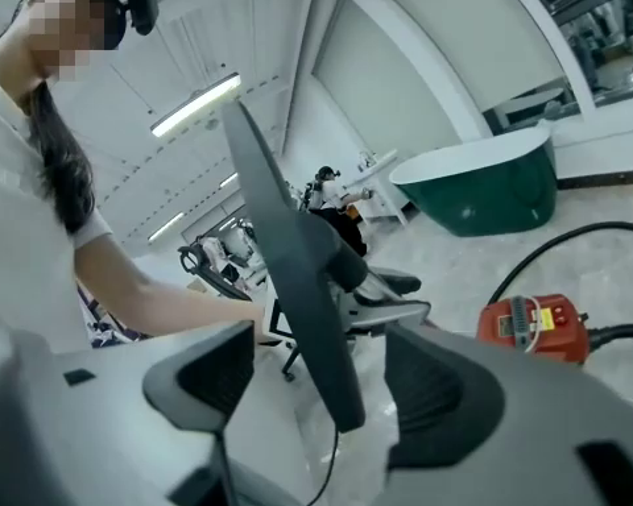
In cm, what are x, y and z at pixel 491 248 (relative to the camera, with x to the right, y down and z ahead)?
(113.3, 0.8, 105.7)

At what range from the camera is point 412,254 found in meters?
1.644

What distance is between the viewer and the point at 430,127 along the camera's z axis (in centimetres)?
157.1

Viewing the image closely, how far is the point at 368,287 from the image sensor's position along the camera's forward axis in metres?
0.214

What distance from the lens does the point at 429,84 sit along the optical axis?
1168 millimetres

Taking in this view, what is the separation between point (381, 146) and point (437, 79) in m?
1.312

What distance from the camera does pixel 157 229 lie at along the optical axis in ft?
15.105

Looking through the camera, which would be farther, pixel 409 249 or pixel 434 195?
pixel 409 249

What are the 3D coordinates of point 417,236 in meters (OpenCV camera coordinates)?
(0.982, -0.141, 1.816)

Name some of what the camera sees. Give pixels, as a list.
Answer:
- slim dark grey bar (296,264)

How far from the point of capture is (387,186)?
2.087m

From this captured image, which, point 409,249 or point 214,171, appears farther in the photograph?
point 214,171

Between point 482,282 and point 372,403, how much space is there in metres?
0.858

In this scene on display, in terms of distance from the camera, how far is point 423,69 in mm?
1092

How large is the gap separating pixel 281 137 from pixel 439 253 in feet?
14.893

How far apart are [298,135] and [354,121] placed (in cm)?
177.9

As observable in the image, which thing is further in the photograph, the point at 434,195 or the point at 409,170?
the point at 409,170

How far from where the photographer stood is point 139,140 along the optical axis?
1.759m
